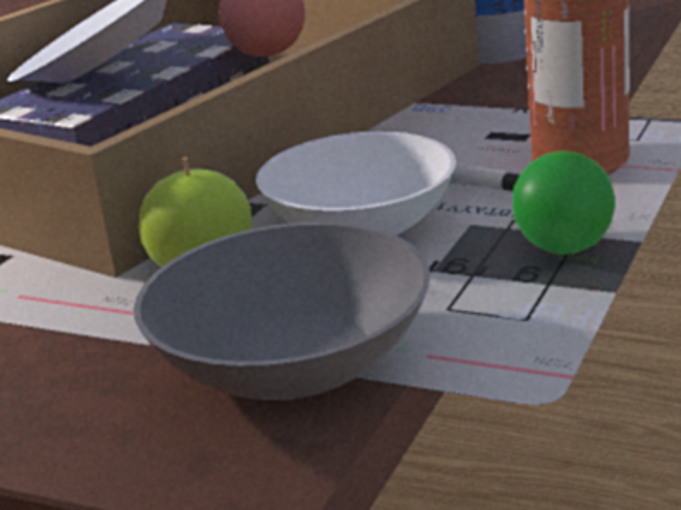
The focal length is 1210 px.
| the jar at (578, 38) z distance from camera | 69.5cm |
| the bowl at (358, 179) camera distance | 74.9cm |
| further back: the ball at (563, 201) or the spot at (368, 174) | The spot at (368, 174) |
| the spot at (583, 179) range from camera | 62.5cm |
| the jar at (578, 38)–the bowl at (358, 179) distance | 16.0cm |
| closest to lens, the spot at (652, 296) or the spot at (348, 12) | The spot at (348, 12) |
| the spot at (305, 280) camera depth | 62.5cm |
